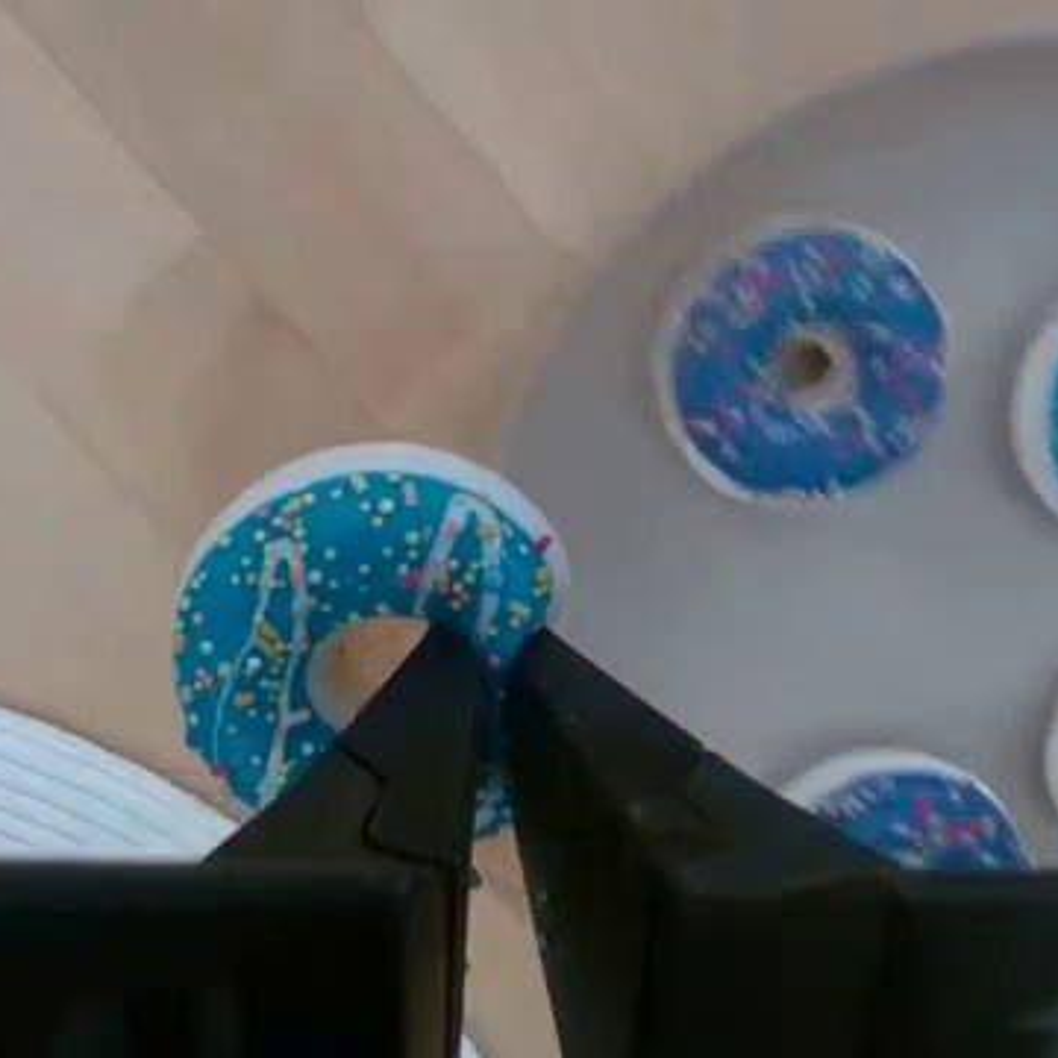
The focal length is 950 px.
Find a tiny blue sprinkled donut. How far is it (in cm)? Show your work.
Position in the image: (351, 601)
Opposite edges: (177, 690), (521, 494)
Size in pixels = √((521 - 177)² + (690 - 494)²) = 396 px
True size ≈ 4.5 cm
Distance from the camera = focal length · true size / size in pixels = 950 · 4.5 / 396 = 10.8 cm
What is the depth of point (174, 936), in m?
0.035
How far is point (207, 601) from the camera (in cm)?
10.6
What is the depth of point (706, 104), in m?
0.173
